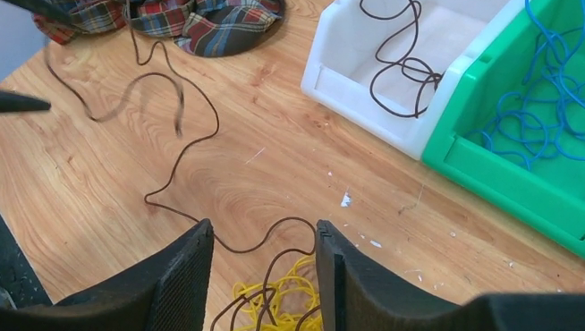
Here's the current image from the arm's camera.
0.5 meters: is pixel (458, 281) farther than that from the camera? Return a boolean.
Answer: False
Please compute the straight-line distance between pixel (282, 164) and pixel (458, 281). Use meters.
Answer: 0.164 meters
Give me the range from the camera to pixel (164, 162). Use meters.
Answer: 0.368 meters
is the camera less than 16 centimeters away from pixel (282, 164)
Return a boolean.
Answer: False
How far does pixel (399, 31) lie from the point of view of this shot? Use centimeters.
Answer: 37.2 centimeters
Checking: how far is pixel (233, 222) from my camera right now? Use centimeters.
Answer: 31.8 centimeters
